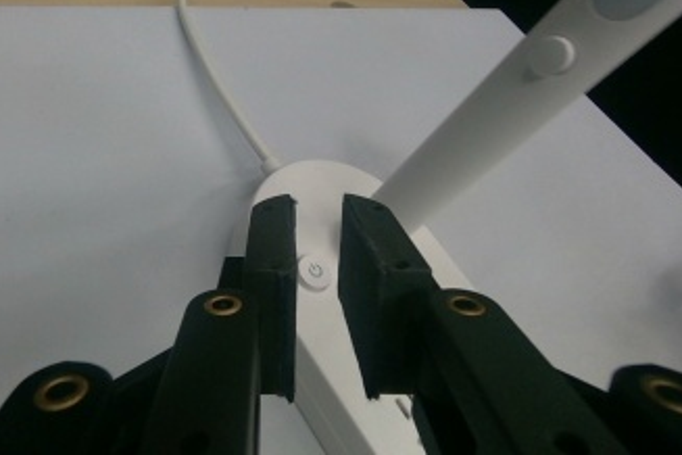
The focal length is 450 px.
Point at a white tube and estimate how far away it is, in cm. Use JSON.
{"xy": [618, 9], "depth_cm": 10.4}
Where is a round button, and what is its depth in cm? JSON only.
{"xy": [313, 268], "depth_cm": 18.2}
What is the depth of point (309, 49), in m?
0.335
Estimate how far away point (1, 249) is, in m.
0.170
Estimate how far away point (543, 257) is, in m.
0.307
